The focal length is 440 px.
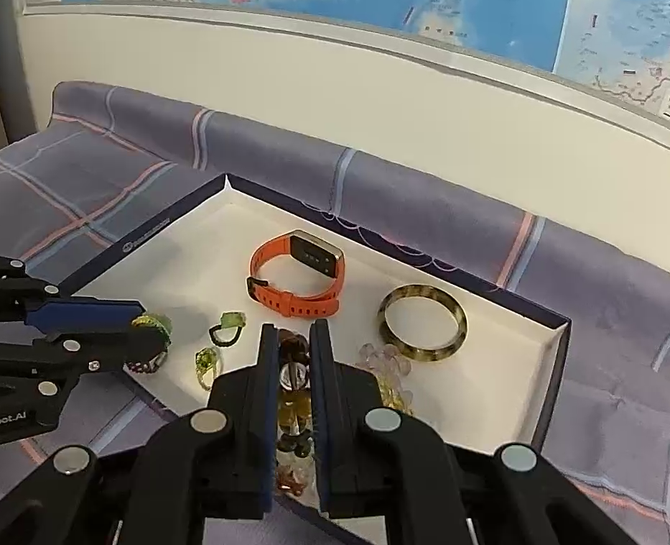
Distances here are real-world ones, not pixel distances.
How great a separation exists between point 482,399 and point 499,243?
5.41 inches

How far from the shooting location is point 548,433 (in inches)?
9.39

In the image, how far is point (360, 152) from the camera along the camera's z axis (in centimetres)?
38.0

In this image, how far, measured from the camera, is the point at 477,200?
1.127 ft

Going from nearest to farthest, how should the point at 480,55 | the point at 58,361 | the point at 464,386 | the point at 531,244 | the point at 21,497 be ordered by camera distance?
the point at 21,497 < the point at 58,361 < the point at 464,386 < the point at 480,55 < the point at 531,244

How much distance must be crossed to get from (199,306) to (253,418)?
0.740 ft

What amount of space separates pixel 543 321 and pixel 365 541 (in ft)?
0.614

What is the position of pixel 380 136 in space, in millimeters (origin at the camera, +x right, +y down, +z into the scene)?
(40, -116, 367)

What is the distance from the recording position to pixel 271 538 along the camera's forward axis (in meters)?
0.189

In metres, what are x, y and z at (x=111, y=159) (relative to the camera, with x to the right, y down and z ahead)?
(-0.237, -0.118, 0.415)

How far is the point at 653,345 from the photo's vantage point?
0.306m

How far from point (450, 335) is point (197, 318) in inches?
6.69

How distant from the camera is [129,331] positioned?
0.584ft

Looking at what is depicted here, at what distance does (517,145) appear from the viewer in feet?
1.028

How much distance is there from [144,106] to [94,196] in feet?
0.503

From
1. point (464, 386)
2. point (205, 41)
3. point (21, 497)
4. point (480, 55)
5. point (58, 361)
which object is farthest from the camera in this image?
point (205, 41)

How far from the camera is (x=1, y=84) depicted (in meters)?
0.588

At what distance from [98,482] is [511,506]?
0.065 meters

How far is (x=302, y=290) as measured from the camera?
0.309m

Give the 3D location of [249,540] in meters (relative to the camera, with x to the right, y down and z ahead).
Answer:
(-0.038, 0.134, 0.187)

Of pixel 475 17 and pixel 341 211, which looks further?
pixel 341 211

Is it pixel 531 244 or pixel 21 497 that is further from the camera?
pixel 531 244

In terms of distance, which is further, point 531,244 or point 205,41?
point 205,41
